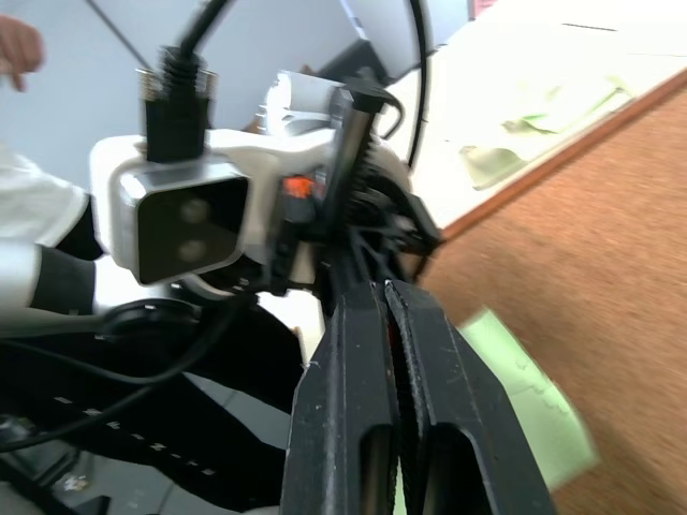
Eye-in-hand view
**Relative to the camera, is point [644, 412] nearer than point [604, 307]? Format: JSON**
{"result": true}

**Depth to point [586, 196], please. I need it in centimetres. Format: JSON**
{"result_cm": 26.2}

**how far away is point [205, 184] from the camera in this shot
I need it in centimetres. Format: JSON**
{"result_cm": 12.4}

**Which one is more distant from the lens: point [607, 144] or point [675, 296]? Format: JSON**
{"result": "point [607, 144]"}

**Please give distance of point [630, 313] from point [586, 196]. I need it in centimetres. Format: JSON**
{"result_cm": 9.4}

**Estimate the camera's range to point [630, 313]. I need it in centimetres. Format: JSON**
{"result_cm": 19.7}

**What's the distance between point [607, 144] and point [205, 184]? I need it in centimetres. Format: JSON**
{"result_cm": 27.6}

**So how far is point [644, 412] from point [675, 296]? I need it in centimetres. Format: JSON**
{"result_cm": 5.9}

